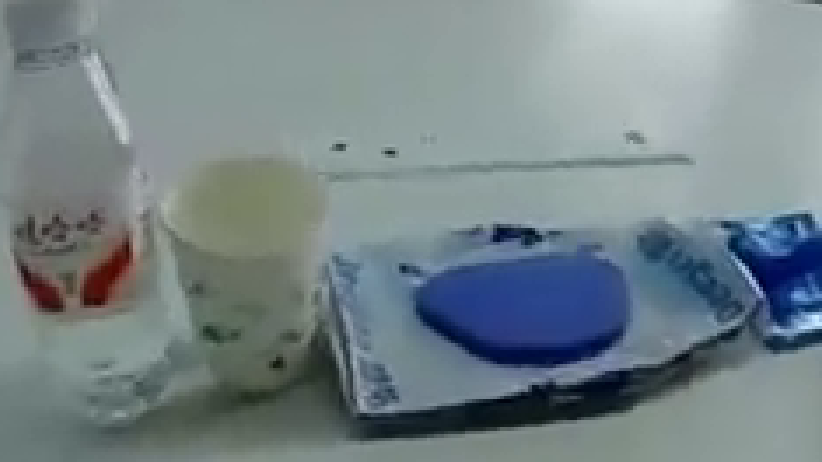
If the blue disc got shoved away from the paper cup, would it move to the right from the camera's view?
yes
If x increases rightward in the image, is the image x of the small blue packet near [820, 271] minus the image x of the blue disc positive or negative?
positive
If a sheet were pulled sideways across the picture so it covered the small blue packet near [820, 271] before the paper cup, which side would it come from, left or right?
right
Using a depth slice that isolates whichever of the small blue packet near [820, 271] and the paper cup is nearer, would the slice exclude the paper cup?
no
